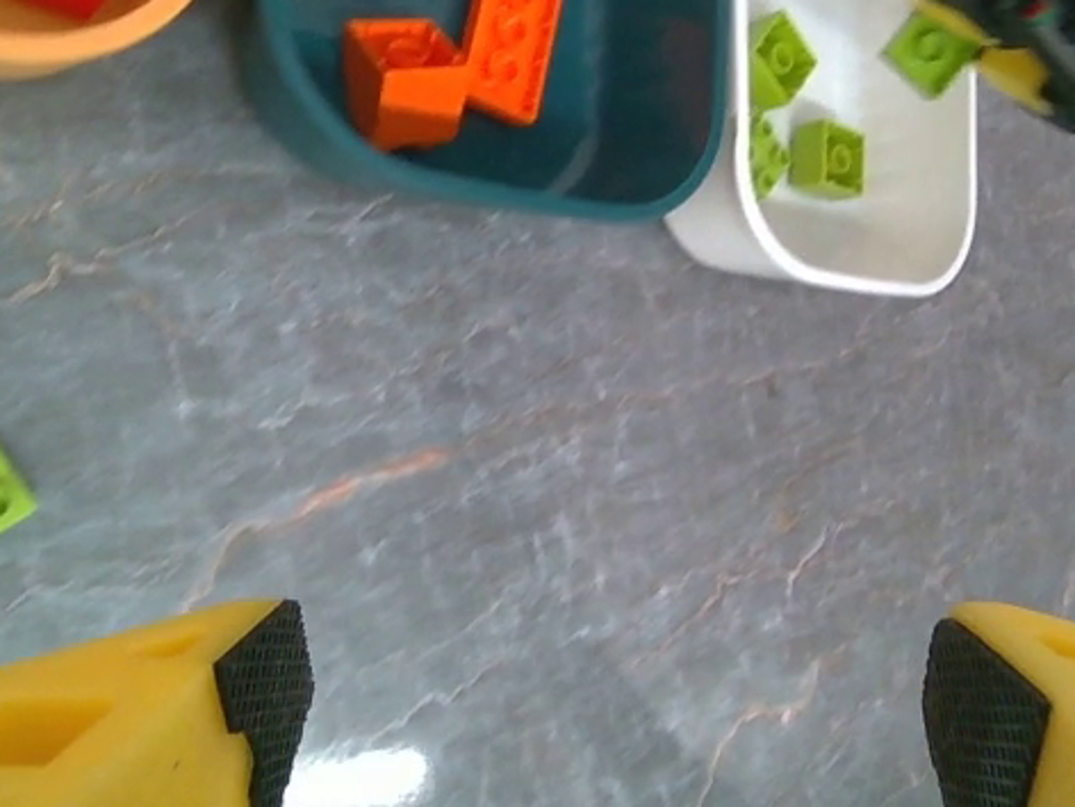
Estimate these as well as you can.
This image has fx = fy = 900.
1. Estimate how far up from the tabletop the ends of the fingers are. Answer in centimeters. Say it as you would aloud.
twenty-two centimetres
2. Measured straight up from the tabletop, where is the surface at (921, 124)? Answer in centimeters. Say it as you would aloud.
four centimetres
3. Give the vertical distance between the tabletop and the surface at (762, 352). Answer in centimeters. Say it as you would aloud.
zero centimetres
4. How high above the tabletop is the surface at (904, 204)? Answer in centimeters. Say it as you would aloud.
three centimetres
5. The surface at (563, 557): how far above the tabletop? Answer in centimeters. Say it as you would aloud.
zero centimetres
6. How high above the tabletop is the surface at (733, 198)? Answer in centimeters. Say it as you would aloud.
six centimetres
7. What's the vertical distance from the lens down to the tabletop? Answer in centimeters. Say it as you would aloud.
twenty-nine centimetres
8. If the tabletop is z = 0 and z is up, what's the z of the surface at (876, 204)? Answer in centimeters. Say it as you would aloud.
two centimetres
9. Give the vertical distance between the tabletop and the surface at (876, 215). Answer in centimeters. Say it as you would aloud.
two centimetres
